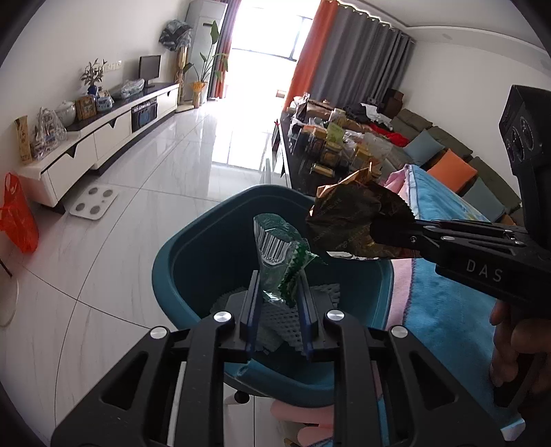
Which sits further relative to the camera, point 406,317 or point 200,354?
point 406,317

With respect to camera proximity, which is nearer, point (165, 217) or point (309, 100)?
point (165, 217)

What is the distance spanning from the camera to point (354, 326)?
0.229 ft

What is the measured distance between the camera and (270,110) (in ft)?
10.720

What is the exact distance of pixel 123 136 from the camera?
130.4 centimetres

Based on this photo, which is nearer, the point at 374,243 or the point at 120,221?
the point at 374,243

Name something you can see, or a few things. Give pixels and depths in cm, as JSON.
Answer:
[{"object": "blue cloth", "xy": [448, 309], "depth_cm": 10.9}, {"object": "crumpled gold foil wrapper", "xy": [351, 220], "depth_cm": 13.3}, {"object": "teal bin", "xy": [186, 248], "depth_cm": 17.0}, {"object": "barcode", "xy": [276, 244], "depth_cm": 12.4}]

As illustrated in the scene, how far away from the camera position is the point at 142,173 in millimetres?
1262

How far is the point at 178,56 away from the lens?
2.041m

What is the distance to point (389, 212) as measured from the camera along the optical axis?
12.5cm

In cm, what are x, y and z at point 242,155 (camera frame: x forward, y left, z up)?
(179.4, 30.1, 58.7)

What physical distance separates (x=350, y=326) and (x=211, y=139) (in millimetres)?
2150

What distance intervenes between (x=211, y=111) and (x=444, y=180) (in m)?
2.976

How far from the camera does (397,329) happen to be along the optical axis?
0.063m

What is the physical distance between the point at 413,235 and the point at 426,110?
138.70 inches

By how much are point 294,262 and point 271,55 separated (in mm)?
4007

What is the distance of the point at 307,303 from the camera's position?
87mm

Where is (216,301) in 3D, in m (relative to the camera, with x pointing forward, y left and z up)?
(0.240, 0.075, -0.098)
